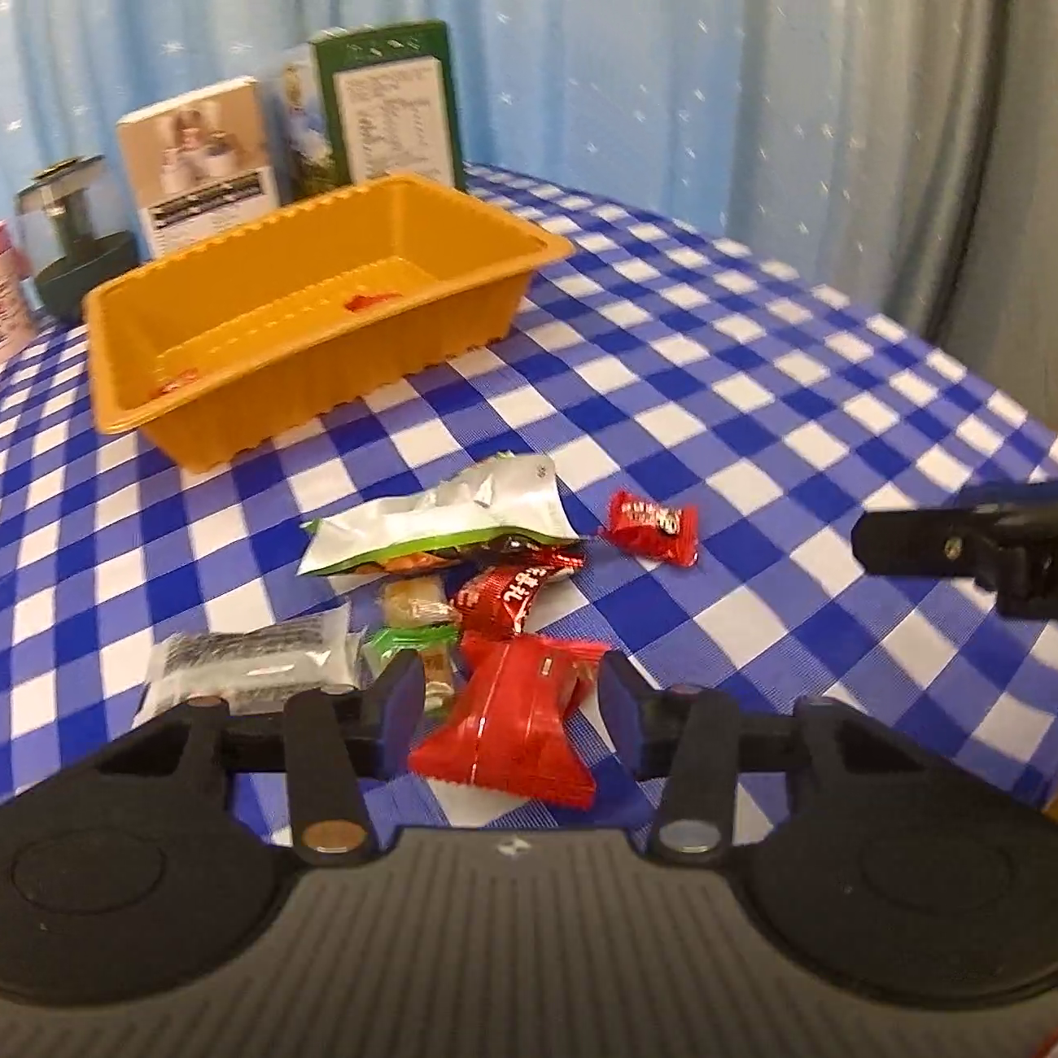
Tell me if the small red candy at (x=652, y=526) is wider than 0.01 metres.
yes

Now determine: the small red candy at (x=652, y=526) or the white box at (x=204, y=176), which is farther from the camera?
the white box

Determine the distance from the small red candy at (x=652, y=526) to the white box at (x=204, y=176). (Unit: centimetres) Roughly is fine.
51 centimetres

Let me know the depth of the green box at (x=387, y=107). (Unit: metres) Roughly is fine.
0.42 metres

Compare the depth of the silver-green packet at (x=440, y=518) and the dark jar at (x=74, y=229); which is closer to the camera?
the silver-green packet

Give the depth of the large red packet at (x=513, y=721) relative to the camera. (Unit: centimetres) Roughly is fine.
16 centimetres

